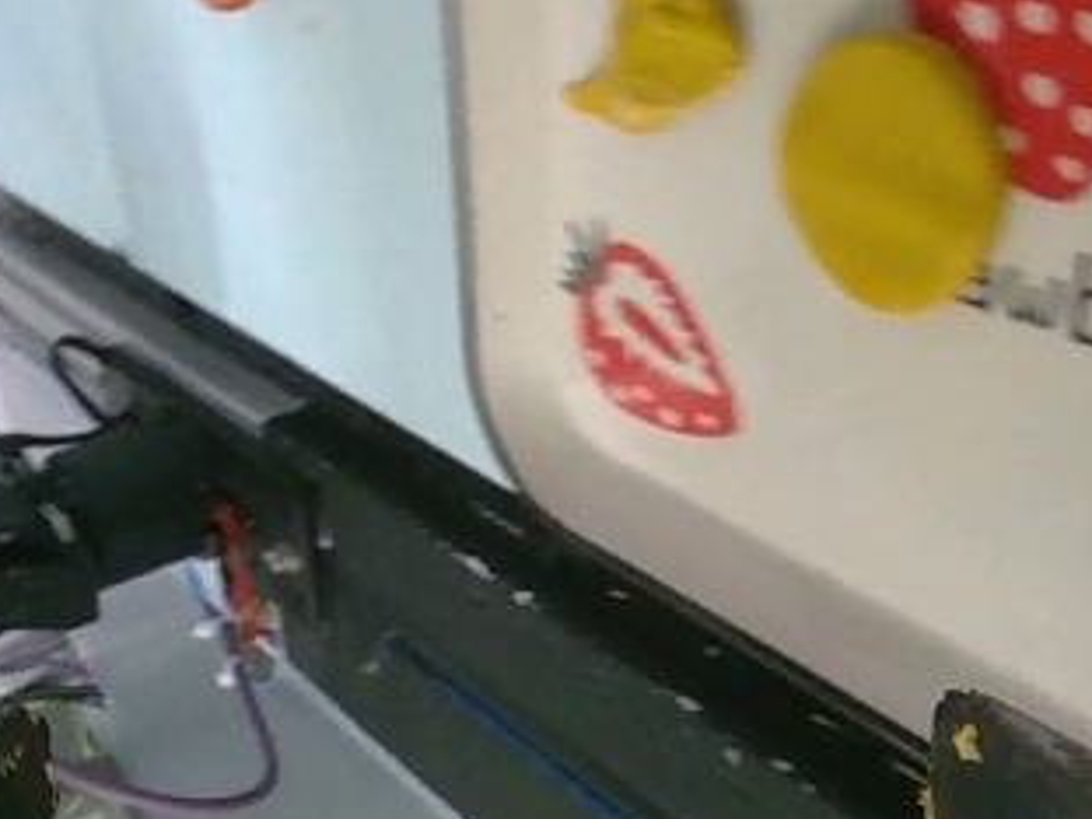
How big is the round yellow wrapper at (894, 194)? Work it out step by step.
Physical size ≈ 5.4 cm
Endpoints: (894, 33), (894, 309)
Size in pixels = 309 - 33 = 276 px
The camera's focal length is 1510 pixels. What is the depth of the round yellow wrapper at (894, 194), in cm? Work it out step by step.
Distance from the camera = focal length * physical size / size in pixels = 1510 * 5.4 / 276 = 29.5 cm
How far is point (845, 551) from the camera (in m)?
0.34
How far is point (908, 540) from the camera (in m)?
0.33
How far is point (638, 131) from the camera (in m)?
0.35
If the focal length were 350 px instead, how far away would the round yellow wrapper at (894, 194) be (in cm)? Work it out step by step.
Distance from the camera = focal length * physical size / size in pixels = 350 * 5.4 / 276 = 6.8 cm
